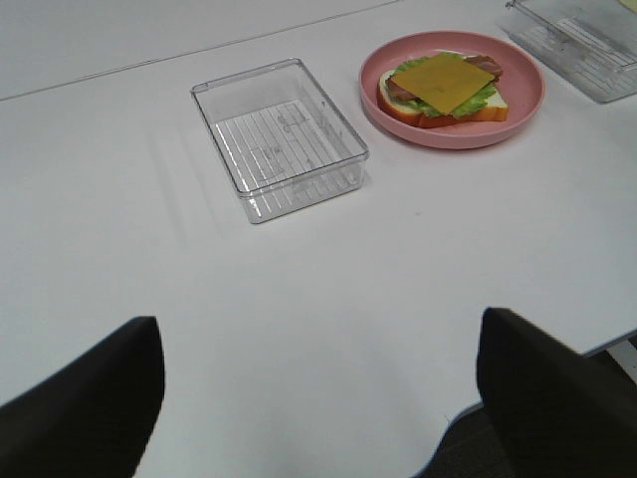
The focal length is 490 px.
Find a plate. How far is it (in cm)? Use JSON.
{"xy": [521, 85], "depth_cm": 58.1}
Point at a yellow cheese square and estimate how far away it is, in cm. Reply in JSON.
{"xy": [443, 80], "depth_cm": 55.9}
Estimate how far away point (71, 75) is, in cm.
66.5
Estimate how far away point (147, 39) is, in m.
0.722
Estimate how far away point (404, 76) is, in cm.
57.0
